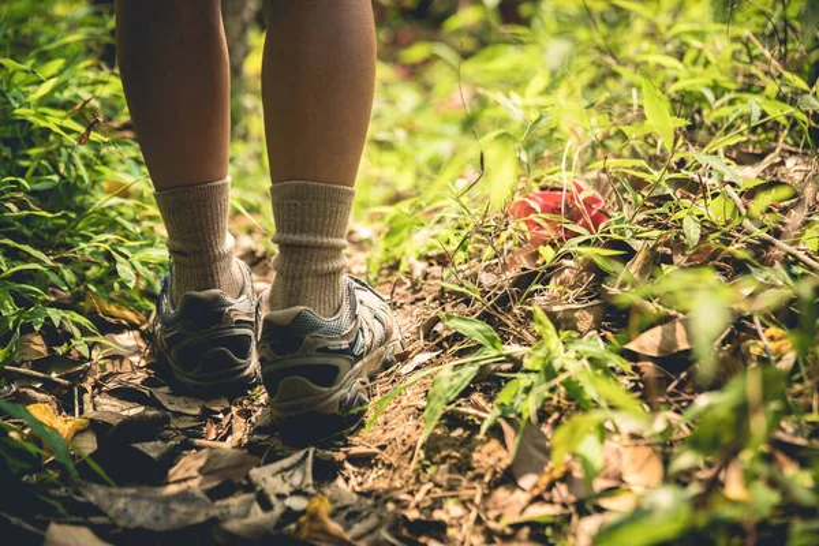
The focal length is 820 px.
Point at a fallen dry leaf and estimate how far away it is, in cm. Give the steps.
Position in the image: (152, 507)
Opposite edges: (82, 493), (221, 513)
Size in pixels = √((221 - 82)² + (513 - 493)²) = 140 px
Physical size ≈ 11.1 cm
Distance from the camera = focal length · physical size / size in pixels = 820 · 11.1 / 140 = 65.0 cm
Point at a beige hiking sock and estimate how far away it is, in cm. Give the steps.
Position in the image: (310, 245)
Opposite edges: (307, 306), (313, 182)
Size in pixels = √((313 - 307)² + (306 - 182)²) = 124 px
Physical size ≈ 11.2 cm
Distance from the camera = focal length · physical size / size in pixels = 820 · 11.2 / 124 = 74.1 cm
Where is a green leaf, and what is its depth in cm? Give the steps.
Position in the image: (445, 395)
Opposite edges: (418, 448), (472, 363)
Size in pixels = √((472 - 418)² + (448 - 363)²) = 101 px
Physical size ≈ 8.2 cm
Distance from the camera = focal length · physical size / size in pixels = 820 · 8.2 / 101 = 66.6 cm
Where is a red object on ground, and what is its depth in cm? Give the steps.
Position in the image: (560, 212)
Opposite edges: (513, 217), (605, 205)
Size in pixels = √((605 - 513)² + (217 - 205)²) = 93 px
Physical size ≈ 10.2 cm
Distance from the camera = focal length · physical size / size in pixels = 820 · 10.2 / 93 = 89.9 cm
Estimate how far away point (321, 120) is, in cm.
70.6
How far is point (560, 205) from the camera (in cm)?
92.1
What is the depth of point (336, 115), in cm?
71.0
